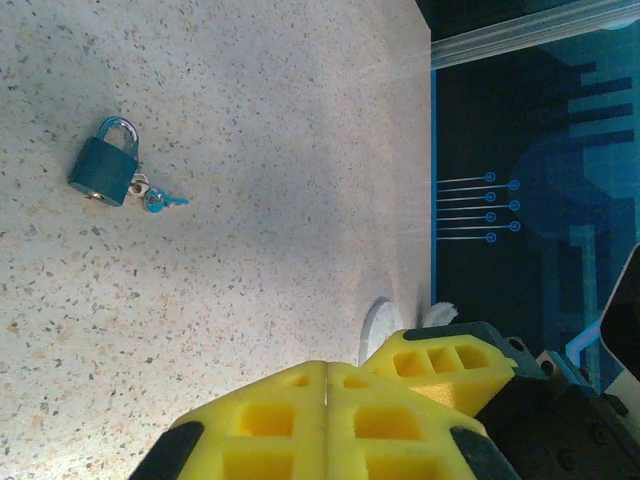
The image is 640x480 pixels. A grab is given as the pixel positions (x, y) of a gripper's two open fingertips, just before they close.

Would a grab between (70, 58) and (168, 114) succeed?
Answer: No

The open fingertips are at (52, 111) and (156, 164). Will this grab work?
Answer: Yes

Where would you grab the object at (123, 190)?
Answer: [[89, 242], [111, 82]]

